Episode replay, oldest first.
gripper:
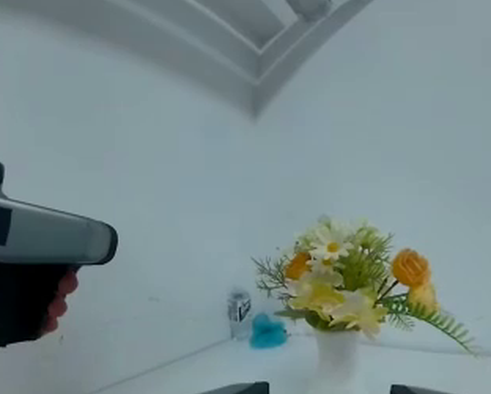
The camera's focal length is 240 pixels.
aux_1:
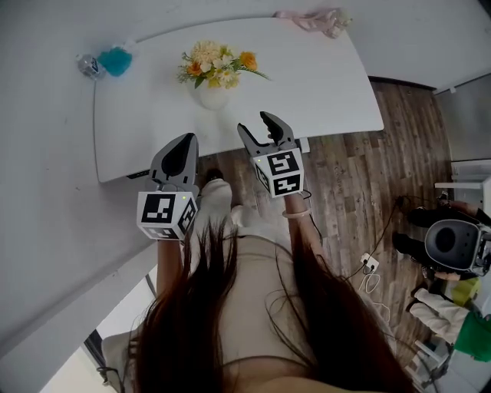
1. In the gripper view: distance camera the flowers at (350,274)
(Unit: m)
0.177 m.
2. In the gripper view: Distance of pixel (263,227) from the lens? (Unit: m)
0.854 m.
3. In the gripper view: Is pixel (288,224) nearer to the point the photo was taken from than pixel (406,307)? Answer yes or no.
No.
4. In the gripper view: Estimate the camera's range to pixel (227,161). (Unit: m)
0.856 m.
